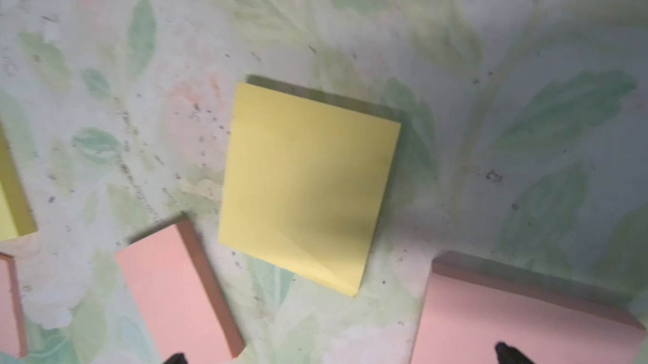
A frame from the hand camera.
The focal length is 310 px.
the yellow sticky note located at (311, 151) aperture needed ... 3 inches.
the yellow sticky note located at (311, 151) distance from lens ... 6 inches.
